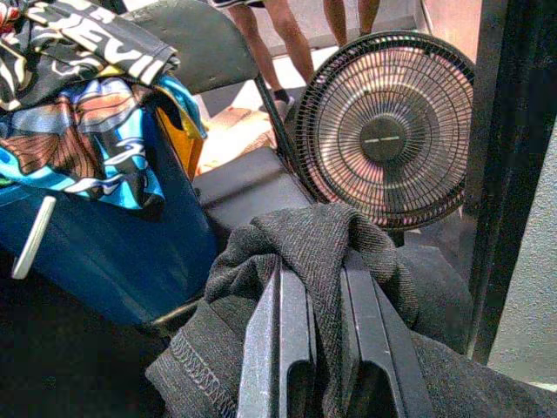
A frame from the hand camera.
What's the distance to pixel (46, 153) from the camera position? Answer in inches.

13.1 inches

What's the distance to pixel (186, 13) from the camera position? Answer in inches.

25.6 inches

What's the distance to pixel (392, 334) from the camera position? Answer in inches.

2.9 inches

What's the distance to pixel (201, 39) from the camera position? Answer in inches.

26.1 inches

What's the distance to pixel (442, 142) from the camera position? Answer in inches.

22.0 inches

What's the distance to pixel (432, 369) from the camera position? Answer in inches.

3.3 inches

